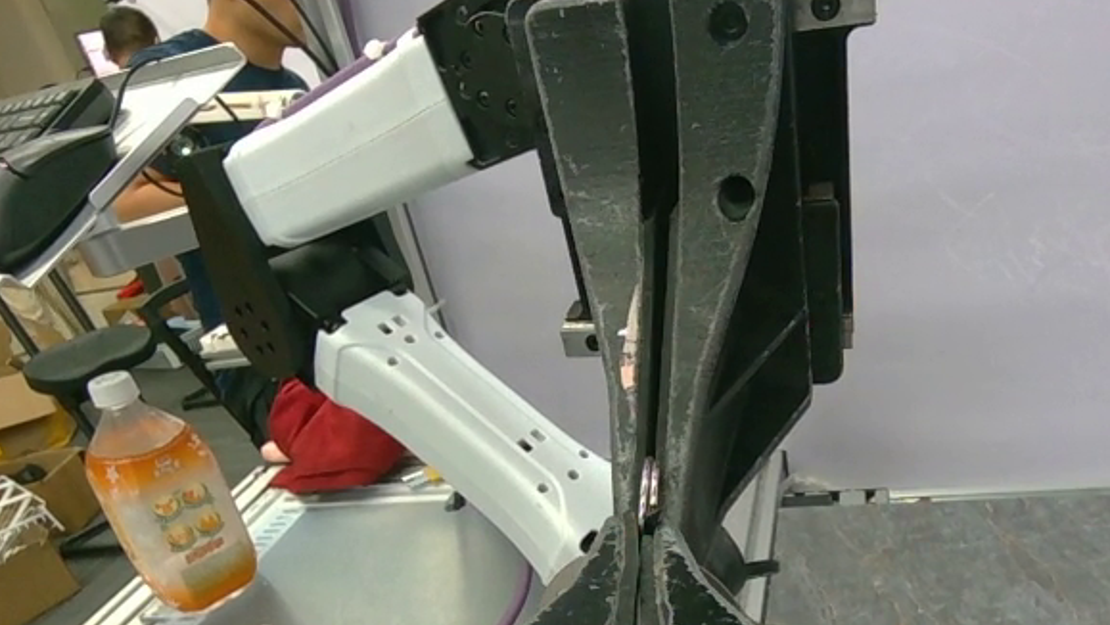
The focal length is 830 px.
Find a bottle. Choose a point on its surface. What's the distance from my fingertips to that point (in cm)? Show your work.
Where the fingertips would meet: pixel (640, 531), depth: about 15.0 cm
Bottle: pixel (148, 459), depth: about 62.0 cm
Ahead = object depth - fingertip depth = 62.0 - 15.0 = 47.0 cm
Right of the fingertips: about -37.5 cm
Down from the fingertips: about -0.1 cm
Total distance = sqrt(ahead^2 + right^2 + down^2) = sqrt(47.0^2 + (-37.5)^2 + (-0.1)^2) = 60.1 cm
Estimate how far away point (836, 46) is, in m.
0.18
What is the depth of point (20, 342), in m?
2.98
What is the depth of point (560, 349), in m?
0.74
